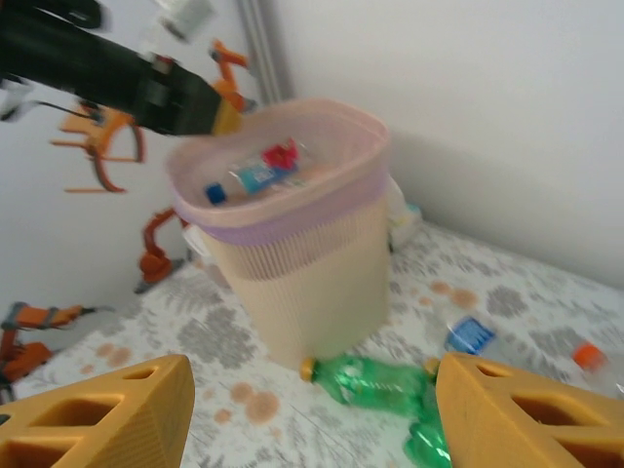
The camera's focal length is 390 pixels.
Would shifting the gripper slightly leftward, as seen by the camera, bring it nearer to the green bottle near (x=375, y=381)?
no
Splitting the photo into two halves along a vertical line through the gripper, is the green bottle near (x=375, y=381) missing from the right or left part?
left
